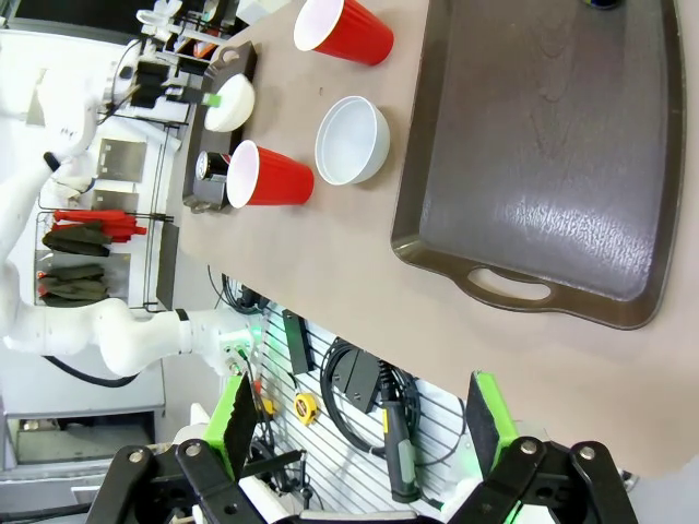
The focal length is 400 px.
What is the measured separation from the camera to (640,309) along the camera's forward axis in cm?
25.3

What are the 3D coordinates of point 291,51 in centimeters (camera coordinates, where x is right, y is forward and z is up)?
(-11.2, 66.5, 41.3)

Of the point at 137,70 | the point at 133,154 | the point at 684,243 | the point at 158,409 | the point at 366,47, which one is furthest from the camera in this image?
the point at 158,409

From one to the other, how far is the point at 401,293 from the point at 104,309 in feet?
2.37

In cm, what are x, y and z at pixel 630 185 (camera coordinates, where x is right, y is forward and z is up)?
(23.4, 26.7, 7.1)

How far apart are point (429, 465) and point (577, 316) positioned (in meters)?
0.42

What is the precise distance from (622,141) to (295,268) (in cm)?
49.0

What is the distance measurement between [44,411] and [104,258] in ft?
6.54

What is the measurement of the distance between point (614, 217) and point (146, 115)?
171.00 inches

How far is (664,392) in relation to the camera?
23.9cm

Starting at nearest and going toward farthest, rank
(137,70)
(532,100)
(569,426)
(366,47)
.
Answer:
(569,426) < (532,100) < (366,47) < (137,70)

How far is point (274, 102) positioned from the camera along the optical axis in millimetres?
699

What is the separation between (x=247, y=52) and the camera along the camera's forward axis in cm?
77.7

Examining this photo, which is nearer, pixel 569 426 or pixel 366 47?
pixel 569 426

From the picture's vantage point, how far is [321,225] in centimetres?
57.8

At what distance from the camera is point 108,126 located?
11.192ft

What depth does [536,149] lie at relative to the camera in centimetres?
33.3

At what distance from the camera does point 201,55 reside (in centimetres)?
291.9

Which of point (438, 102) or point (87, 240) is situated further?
point (87, 240)

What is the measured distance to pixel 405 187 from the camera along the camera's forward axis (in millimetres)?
427

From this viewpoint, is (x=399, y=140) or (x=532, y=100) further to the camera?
(x=399, y=140)

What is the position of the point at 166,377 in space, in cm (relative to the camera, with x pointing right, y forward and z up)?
(-226.0, 439.7, -131.5)

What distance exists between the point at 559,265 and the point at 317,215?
0.36 m
